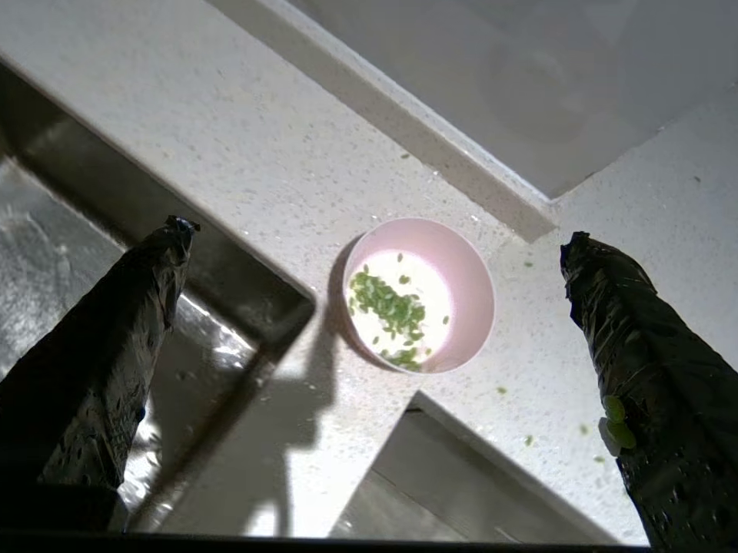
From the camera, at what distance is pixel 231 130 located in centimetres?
42.4

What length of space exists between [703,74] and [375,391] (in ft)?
0.953

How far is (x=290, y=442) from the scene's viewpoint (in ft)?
1.181

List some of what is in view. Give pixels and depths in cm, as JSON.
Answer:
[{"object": "bowl", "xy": [418, 295], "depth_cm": 43.4}]

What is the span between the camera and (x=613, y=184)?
555 mm

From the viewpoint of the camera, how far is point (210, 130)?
0.417 metres

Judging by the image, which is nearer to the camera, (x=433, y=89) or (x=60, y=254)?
(x=433, y=89)

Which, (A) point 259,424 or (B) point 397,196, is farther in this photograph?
(B) point 397,196

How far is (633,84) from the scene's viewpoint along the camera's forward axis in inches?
12.81

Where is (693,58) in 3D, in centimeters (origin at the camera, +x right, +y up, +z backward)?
(18.1, 12.2, -30.0)

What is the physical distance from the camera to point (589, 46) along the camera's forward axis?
12.56 inches

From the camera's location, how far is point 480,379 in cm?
43.0

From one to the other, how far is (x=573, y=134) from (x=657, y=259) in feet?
0.792

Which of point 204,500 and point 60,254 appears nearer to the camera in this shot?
point 204,500

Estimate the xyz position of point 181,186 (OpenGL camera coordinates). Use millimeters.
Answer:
(-152, 73, -394)

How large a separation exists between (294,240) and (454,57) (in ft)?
0.600

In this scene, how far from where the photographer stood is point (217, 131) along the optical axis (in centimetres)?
41.9

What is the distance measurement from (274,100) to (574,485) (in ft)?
1.374
